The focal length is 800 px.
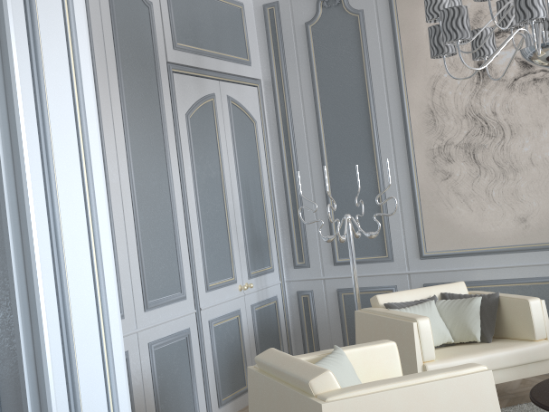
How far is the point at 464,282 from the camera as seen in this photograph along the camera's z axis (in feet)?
16.7

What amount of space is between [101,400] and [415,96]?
358 centimetres

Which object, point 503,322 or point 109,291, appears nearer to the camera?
point 109,291

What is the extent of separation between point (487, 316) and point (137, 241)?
6.44 feet

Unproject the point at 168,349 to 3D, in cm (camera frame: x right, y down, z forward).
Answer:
(-56, 75, 420)

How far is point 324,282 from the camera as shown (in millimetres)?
5493

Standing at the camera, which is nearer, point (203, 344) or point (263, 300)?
point (203, 344)

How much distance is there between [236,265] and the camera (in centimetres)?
498

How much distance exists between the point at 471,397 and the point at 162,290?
1.86 metres

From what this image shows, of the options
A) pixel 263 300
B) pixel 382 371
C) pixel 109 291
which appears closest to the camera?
pixel 109 291

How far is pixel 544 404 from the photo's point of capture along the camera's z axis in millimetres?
3473

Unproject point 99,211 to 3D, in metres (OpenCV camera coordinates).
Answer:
(-0.47, 0.01, 2.13)

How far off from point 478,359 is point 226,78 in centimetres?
229

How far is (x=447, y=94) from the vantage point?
507 cm

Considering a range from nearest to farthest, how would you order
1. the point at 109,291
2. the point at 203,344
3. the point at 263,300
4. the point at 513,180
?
the point at 109,291, the point at 203,344, the point at 513,180, the point at 263,300

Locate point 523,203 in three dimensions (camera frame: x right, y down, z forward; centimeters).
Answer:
(149, -2, 492)

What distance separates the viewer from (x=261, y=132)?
552cm

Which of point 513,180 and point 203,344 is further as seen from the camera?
point 513,180

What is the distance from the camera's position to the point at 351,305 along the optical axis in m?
5.42

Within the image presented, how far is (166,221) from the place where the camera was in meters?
4.31

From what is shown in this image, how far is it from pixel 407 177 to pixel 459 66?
0.76 metres

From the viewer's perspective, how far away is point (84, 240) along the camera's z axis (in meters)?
2.06

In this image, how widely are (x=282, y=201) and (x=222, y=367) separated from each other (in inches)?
53.8
